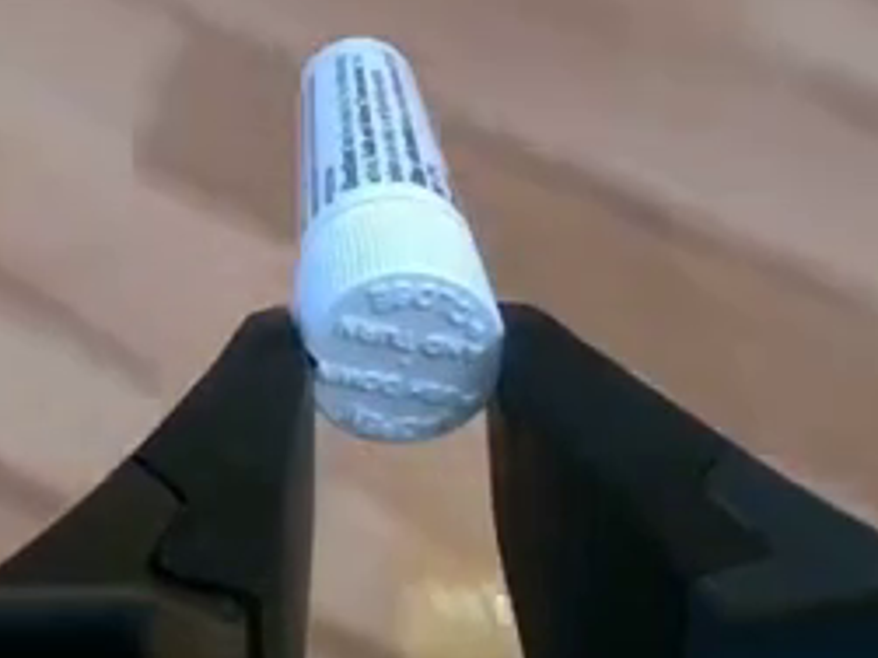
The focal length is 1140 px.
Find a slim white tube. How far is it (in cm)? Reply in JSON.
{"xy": [400, 323], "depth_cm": 9.8}
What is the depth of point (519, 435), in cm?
8.6
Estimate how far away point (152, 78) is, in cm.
25.1
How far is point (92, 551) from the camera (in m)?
0.062
